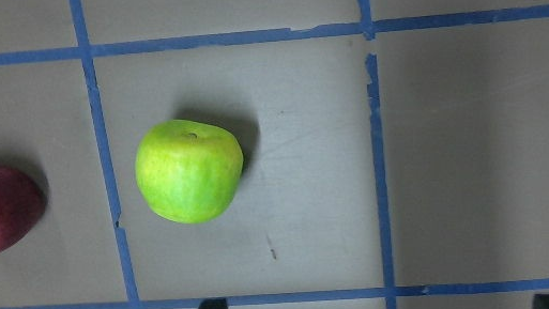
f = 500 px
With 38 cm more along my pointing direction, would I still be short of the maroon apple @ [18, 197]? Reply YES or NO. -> NO
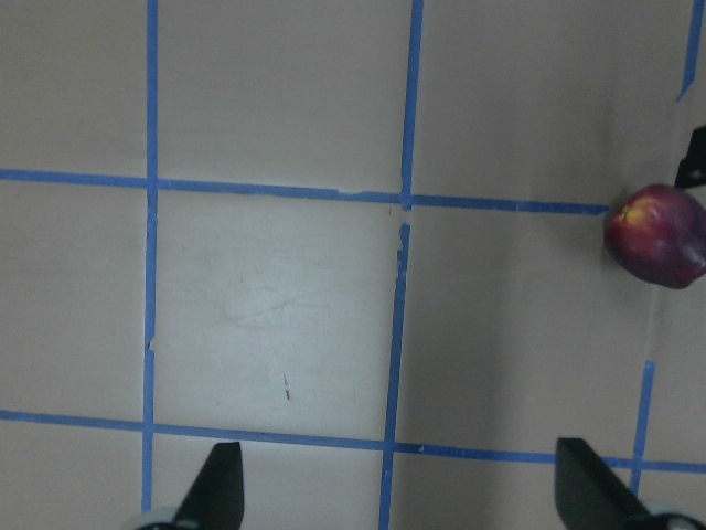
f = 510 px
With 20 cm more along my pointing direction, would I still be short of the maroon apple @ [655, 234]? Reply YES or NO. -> YES
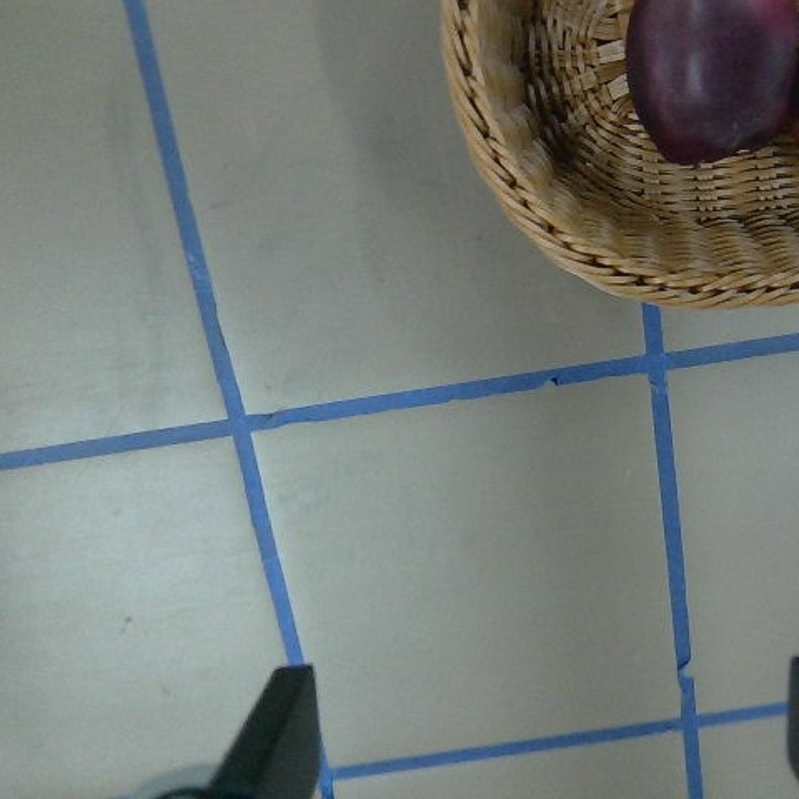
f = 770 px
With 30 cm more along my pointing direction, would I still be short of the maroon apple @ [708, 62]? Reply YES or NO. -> NO
